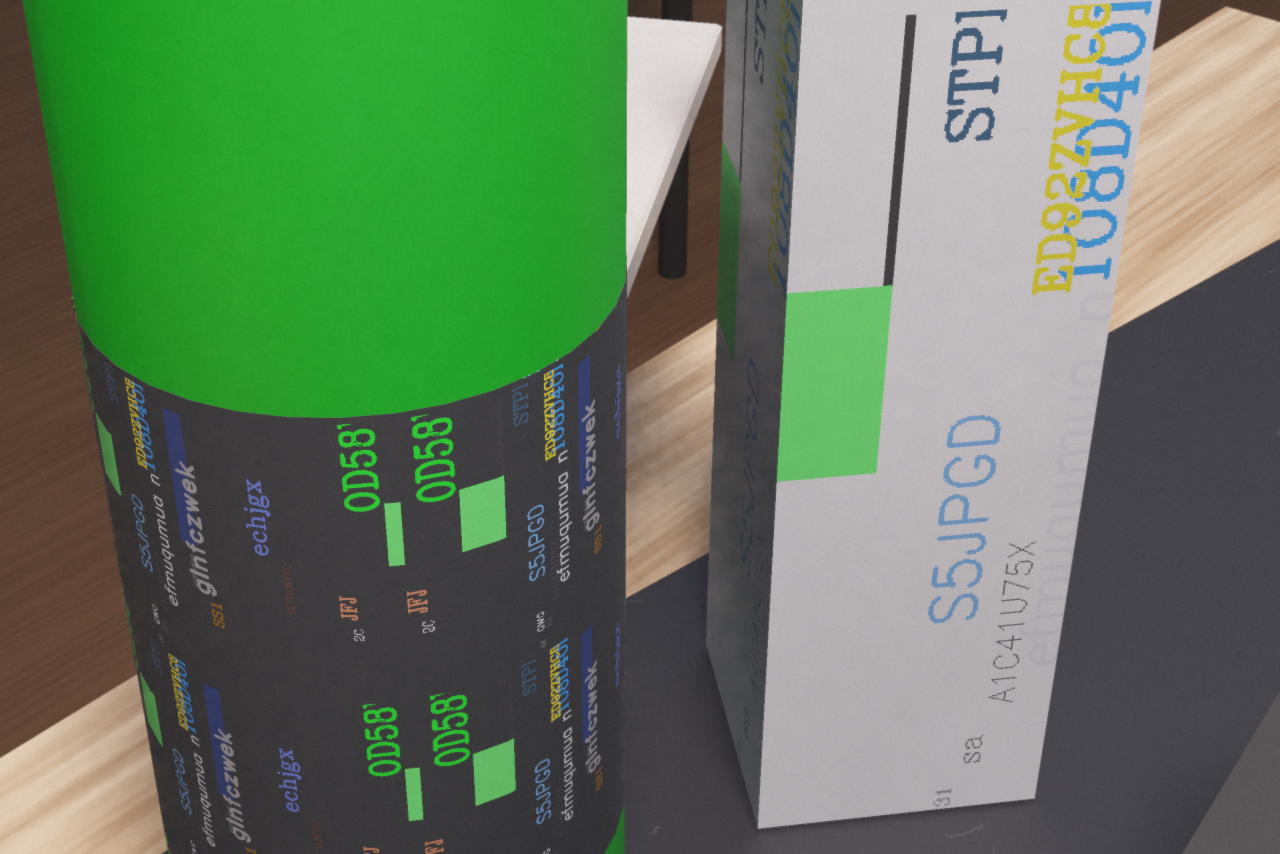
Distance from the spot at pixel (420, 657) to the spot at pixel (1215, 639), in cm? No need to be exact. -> 25 centimetres
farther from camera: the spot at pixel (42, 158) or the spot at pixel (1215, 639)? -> The spot at pixel (42, 158)
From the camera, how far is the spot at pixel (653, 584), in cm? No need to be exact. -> 51 centimetres
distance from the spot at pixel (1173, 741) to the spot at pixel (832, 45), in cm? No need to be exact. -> 20 centimetres
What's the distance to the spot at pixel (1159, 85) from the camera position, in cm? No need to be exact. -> 76 centimetres
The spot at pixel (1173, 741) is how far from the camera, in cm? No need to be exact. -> 47 centimetres
